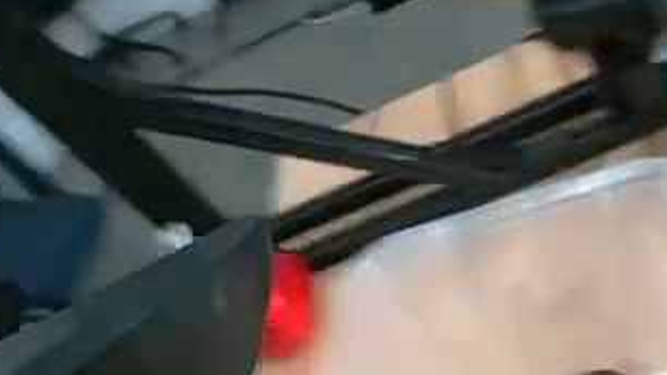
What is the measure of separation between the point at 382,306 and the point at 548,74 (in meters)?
0.258

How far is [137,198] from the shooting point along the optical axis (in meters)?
0.562

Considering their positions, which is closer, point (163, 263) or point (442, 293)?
point (163, 263)

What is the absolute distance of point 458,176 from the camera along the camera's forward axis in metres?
0.528

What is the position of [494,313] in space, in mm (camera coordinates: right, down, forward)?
(113, 87, 486)

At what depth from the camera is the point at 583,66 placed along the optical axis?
59.6 centimetres

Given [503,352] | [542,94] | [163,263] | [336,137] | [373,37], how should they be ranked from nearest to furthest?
1. [163,263]
2. [503,352]
3. [336,137]
4. [542,94]
5. [373,37]

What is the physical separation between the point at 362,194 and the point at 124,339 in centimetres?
55.2

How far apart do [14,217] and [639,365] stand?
1.626 metres

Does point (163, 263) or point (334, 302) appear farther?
point (334, 302)

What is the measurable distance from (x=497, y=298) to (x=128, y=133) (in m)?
0.282

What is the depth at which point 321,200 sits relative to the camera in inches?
25.45

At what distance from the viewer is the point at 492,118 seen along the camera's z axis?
0.588m

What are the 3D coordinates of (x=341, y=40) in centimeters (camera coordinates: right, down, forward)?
(3.5, -55.9, 268.1)

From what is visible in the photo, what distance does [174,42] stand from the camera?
3553mm

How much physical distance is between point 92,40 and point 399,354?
3438mm

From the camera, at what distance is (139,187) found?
0.555 m

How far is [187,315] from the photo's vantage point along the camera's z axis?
85mm

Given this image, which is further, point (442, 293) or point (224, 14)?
point (224, 14)

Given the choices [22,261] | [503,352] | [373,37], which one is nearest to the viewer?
[503,352]

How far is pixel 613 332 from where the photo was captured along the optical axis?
1.392 feet

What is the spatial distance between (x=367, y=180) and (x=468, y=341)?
0.637ft

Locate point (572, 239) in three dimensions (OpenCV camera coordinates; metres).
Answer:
(0.170, 0.038, 0.485)
